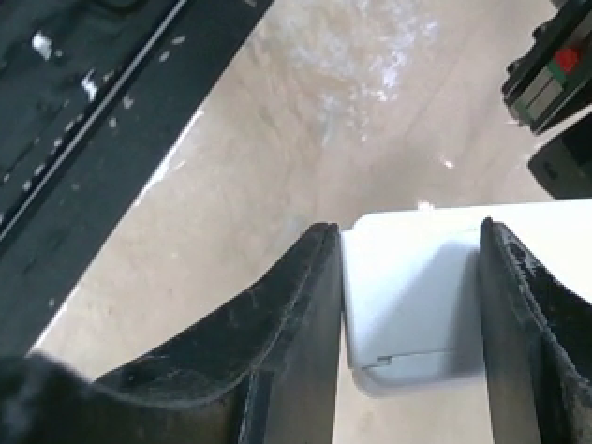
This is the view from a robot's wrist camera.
**Question:** What's the depth of the surface at (467, 441) in this frame?
1. 18.8 centimetres
2. 67.2 centimetres
3. 35.5 centimetres
4. 9.9 centimetres
**Answer:** 3

**Question:** Tell me the distance from the camera to the surface at (147, 40).
1. 38.1 centimetres
2. 64.7 centimetres
**Answer:** 1

**Question:** Depth of the surface at (105, 355) from the viewer?
1. 119.7 centimetres
2. 64.1 centimetres
3. 223.6 centimetres
4. 34.3 centimetres
**Answer:** 4

**Question:** Give the depth of the surface at (497, 156) relative to the camera.
1. 24.5 centimetres
2. 95.8 centimetres
3. 38.6 centimetres
4. 60.8 centimetres
**Answer:** 3

**Question:** Compute the depth of the surface at (201, 17) in camera coordinates.
1. 15.5 centimetres
2. 39.4 centimetres
3. 24.7 centimetres
**Answer:** 2

**Question:** Could you estimate how far the surface at (145, 102) is from the camera?
1. 182.7 centimetres
2. 83.4 centimetres
3. 400.0 centimetres
4. 38.1 centimetres
**Answer:** 4

**Question:** Estimate depth: the surface at (103, 343).
1. 9.4 centimetres
2. 34.4 centimetres
3. 17.9 centimetres
**Answer:** 2

**Question:** I'm wondering how far the surface at (145, 102) is from the surface at (147, 40).
1. 6.1 centimetres
2. 3.1 centimetres
**Answer:** 2

